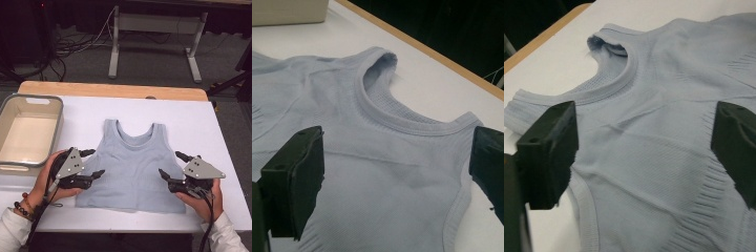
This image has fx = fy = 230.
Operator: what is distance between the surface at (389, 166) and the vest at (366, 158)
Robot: Approx. 2.4cm.
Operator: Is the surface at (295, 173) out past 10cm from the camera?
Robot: No.
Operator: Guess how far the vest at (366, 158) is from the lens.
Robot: Approx. 21.6cm.
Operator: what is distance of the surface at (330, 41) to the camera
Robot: Approx. 38.7cm.
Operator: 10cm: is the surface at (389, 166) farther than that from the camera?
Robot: Yes.
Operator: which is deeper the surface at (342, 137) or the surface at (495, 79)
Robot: The surface at (495, 79).
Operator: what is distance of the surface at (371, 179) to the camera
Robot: Approx. 20.0cm.
